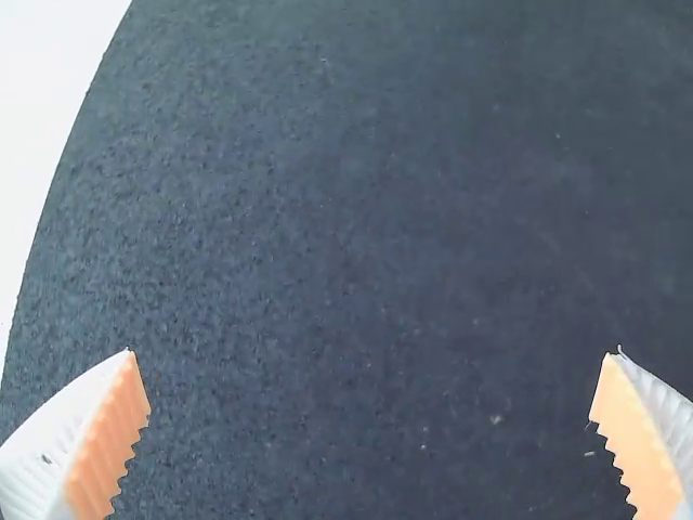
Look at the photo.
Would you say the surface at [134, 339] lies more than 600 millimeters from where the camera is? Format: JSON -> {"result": false}
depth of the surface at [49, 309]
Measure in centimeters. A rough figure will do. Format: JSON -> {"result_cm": 31}
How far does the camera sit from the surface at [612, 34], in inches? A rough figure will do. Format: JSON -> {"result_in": 14}
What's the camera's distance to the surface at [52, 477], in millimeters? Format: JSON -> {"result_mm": 84}
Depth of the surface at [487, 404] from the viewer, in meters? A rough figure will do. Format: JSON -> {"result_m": 0.27}
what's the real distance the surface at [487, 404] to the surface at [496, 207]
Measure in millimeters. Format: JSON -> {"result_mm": 103}
